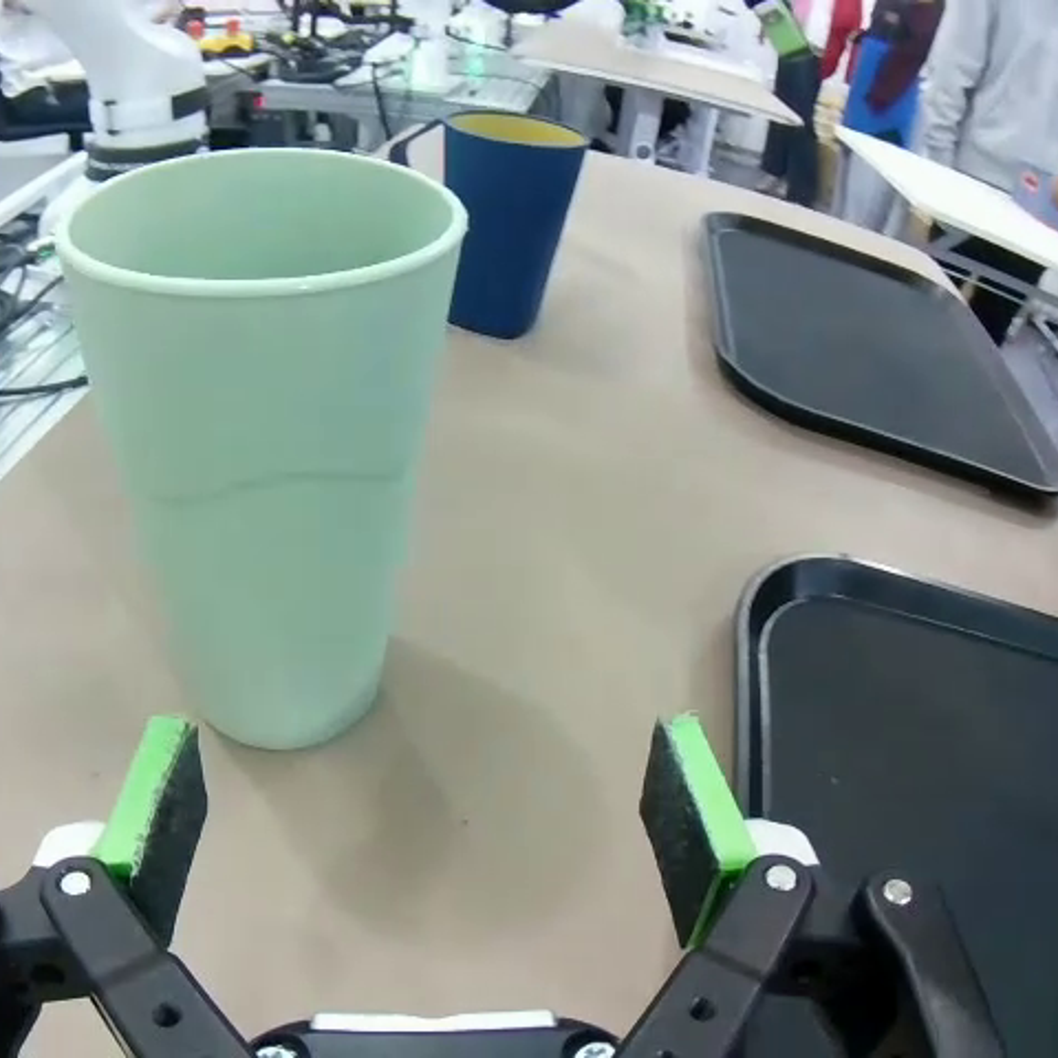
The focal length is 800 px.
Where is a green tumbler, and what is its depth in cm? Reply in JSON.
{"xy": [261, 292], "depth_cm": 12.7}
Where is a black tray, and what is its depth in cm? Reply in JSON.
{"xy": [858, 351], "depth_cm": 49.2}
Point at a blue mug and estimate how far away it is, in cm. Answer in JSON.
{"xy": [510, 164], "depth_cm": 36.6}
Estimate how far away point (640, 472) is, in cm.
36.6
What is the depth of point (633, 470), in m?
0.367
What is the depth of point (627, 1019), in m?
0.188
